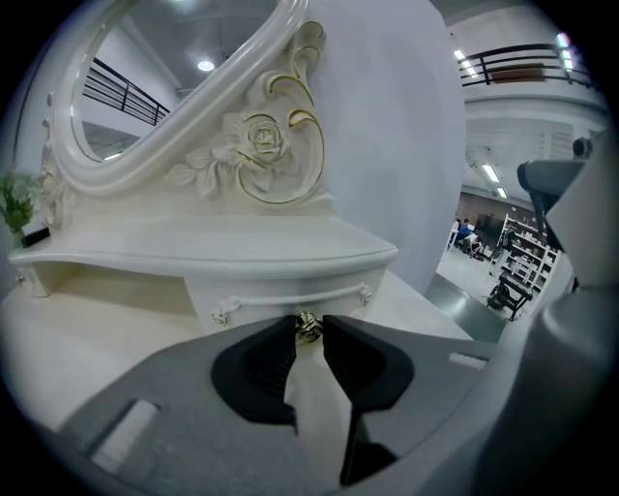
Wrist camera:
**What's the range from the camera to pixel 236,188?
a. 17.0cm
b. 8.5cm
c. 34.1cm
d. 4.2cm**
a

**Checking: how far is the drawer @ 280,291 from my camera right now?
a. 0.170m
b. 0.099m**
b

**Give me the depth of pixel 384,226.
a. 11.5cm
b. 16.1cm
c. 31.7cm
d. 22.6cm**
c

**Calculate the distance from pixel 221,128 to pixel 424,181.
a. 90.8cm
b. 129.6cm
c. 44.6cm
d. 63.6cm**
c

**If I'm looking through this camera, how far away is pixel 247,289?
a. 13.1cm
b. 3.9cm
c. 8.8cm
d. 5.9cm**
c

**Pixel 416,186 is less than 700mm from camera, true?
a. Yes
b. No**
a

